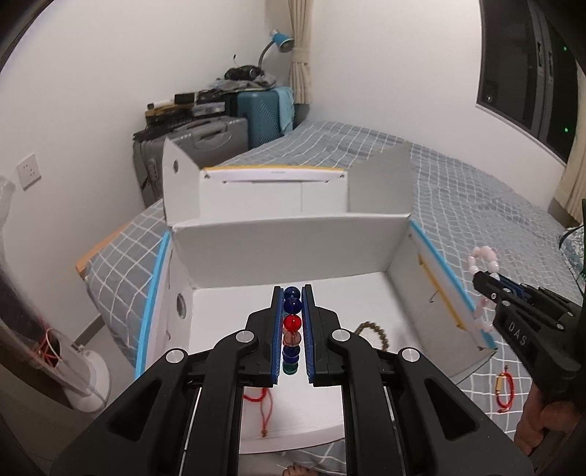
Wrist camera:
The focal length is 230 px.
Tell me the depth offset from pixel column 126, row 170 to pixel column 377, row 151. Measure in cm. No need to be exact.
About 25 cm
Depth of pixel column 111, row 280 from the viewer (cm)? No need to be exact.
About 31 cm
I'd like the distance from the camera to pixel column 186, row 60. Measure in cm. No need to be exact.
About 67 cm
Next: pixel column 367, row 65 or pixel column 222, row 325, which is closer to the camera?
Pixel column 222, row 325
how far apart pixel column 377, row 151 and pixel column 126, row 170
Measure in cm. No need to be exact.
About 109 cm
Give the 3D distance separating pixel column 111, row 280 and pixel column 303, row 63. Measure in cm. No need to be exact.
About 128 cm
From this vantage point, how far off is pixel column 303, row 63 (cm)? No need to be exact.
About 95 cm
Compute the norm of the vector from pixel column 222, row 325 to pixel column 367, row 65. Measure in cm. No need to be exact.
About 134 cm
